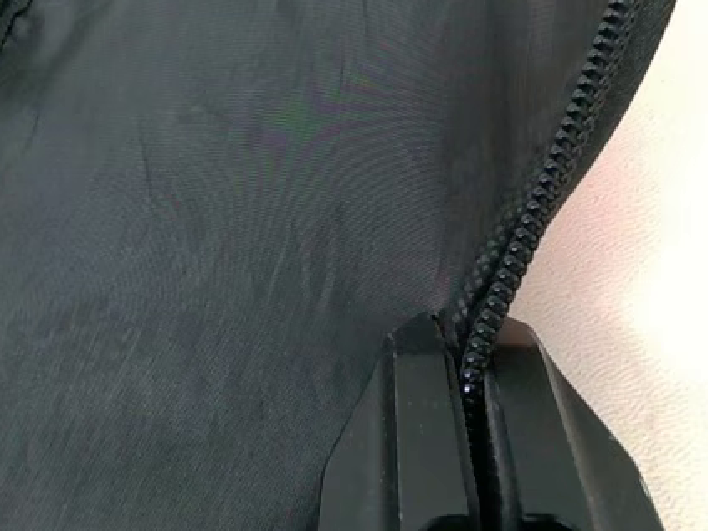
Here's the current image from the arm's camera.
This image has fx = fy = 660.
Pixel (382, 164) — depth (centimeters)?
Depth: 12 centimeters.
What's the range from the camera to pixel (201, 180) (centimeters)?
Roughly 13 centimeters.
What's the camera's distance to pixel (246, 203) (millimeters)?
Roughly 125 millimeters from the viewpoint.
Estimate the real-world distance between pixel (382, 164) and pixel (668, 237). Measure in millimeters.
About 56 millimeters.
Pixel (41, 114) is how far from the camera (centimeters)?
Roughly 17 centimeters.
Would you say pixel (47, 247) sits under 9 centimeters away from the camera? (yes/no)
no
